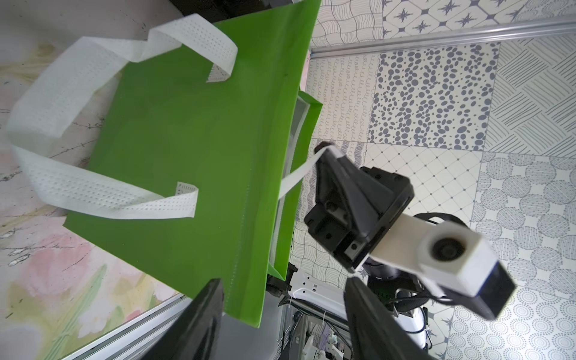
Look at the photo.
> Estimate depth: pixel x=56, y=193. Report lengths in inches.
4.7 inches
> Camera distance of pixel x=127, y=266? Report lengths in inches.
12.7 inches
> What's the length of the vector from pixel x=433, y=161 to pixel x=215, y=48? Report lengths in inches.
30.2 inches
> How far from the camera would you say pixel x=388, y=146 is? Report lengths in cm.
74.5 centimeters
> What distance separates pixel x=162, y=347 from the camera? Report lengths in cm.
5.9 centimeters
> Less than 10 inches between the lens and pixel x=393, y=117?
no
